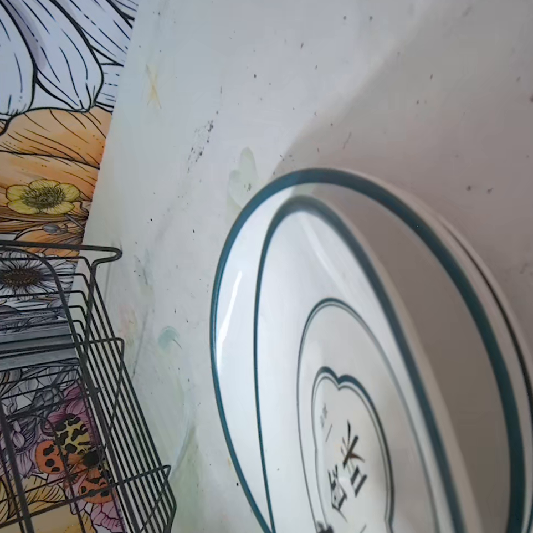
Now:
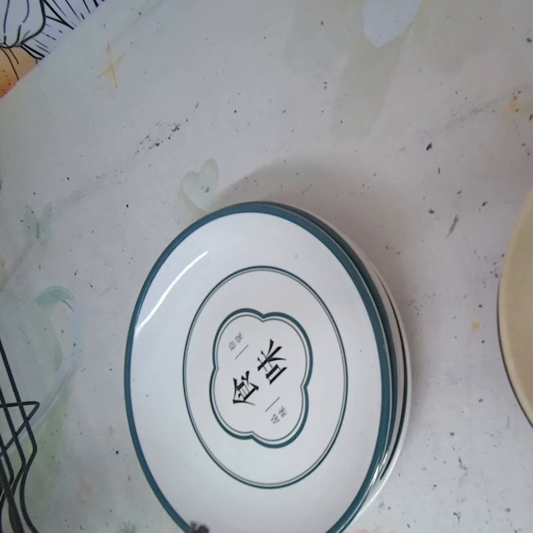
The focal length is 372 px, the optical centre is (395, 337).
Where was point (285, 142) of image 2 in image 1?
[311, 87]
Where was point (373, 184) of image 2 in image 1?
[431, 94]
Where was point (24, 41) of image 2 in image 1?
[95, 98]
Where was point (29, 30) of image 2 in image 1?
[94, 85]
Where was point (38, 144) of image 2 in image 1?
[128, 195]
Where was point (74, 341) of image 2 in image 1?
[187, 377]
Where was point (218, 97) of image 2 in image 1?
[237, 68]
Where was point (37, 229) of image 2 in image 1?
[144, 275]
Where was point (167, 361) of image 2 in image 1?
[243, 397]
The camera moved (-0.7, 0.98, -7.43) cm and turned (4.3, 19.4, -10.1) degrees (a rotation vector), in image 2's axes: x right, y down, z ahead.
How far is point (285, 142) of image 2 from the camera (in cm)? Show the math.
Match in image 1: (311, 87)
Lens distortion: small, but non-square pixels can throw off triangulation
Estimated depth: about 23.3 cm
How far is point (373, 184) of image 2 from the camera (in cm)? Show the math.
Match in image 1: (431, 94)
Lens distortion: small, but non-square pixels can throw off triangulation
Estimated depth: about 21.2 cm
